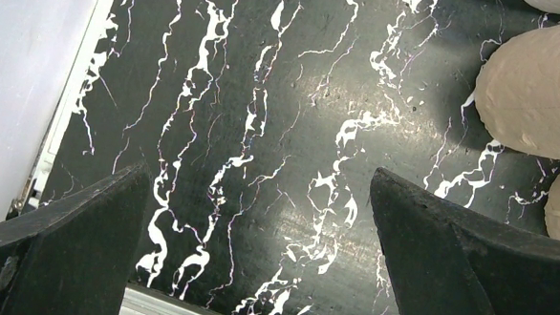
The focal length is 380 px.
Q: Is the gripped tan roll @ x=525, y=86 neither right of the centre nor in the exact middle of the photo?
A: No
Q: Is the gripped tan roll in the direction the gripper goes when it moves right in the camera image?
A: Yes
